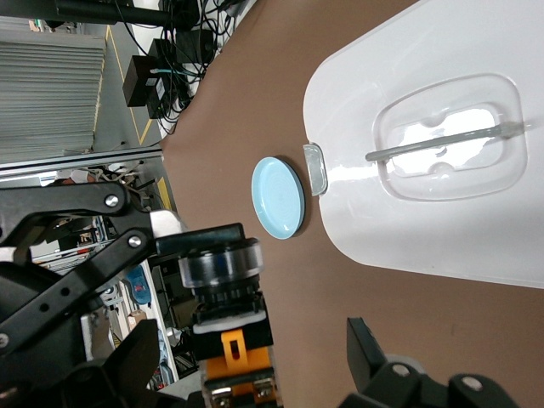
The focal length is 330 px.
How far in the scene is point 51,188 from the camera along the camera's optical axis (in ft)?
0.50

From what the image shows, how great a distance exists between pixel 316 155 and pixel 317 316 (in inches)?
17.14

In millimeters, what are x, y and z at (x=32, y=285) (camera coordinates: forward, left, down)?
(145, 108, 36)

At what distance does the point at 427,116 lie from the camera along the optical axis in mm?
282

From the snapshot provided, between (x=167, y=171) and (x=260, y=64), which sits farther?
(x=167, y=171)

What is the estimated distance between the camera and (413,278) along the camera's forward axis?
1.627 feet

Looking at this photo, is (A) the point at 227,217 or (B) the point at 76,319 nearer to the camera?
(B) the point at 76,319

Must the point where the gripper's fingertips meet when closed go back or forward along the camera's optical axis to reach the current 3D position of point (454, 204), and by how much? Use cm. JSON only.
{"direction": "forward", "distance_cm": 11.3}

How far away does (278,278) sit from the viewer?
0.81 metres

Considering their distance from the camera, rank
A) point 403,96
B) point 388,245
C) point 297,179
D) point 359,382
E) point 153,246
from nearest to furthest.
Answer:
point 359,382, point 153,246, point 403,96, point 388,245, point 297,179

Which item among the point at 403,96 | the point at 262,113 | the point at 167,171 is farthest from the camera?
the point at 167,171

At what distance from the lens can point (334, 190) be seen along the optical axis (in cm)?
38.7

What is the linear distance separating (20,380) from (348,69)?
34.4 cm

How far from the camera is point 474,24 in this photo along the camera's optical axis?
238 millimetres

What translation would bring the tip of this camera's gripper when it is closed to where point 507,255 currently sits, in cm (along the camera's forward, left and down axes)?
(8.7, -19.1, -2.1)

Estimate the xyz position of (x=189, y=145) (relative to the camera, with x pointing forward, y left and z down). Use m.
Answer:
(1.095, 0.280, -0.198)

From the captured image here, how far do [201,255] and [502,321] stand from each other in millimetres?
431

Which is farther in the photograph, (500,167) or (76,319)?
(500,167)

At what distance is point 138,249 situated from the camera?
0.15 m

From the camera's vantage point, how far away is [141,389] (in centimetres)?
13.0

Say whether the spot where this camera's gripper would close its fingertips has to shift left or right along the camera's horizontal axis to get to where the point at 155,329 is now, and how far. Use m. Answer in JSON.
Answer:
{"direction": "left", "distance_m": 0.043}

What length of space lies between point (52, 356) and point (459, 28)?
32.6cm

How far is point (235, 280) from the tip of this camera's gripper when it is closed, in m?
0.04

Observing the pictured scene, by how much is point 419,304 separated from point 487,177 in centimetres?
30.3

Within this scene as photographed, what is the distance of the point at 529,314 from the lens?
38.0 centimetres

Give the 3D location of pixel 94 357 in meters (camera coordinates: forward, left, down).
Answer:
(0.146, 0.080, 0.068)

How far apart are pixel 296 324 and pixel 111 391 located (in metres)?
0.73
